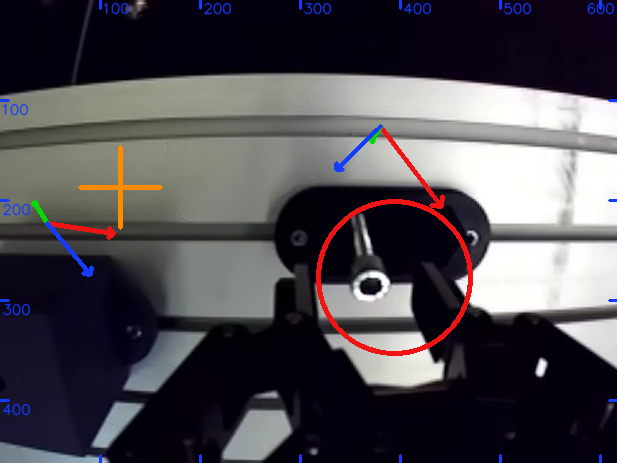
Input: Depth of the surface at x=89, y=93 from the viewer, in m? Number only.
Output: 0.203
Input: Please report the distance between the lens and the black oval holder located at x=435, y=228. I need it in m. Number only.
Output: 0.215
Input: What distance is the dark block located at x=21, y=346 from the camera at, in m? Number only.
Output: 0.161
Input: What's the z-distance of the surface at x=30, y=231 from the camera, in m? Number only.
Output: 0.223
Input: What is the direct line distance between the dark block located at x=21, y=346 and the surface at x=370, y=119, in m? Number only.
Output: 0.184
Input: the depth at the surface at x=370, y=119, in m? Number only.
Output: 0.215
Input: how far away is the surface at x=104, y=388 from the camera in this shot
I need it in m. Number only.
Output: 0.203
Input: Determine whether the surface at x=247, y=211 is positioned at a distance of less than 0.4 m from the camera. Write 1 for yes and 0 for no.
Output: 1
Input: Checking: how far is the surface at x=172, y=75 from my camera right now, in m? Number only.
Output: 0.204
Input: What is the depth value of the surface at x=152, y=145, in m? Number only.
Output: 0.212
